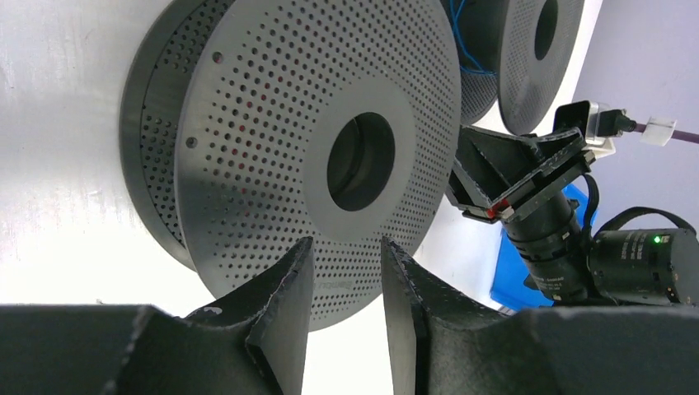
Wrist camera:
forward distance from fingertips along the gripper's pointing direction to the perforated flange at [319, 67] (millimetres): 64
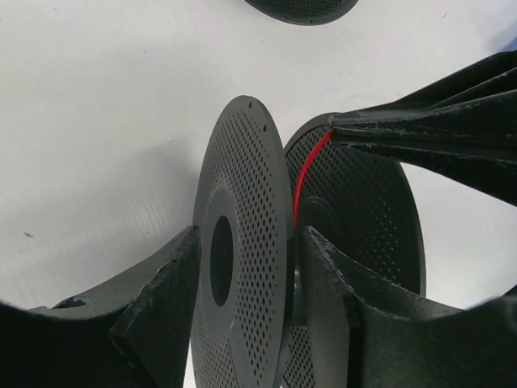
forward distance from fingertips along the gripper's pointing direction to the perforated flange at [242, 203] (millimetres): 30
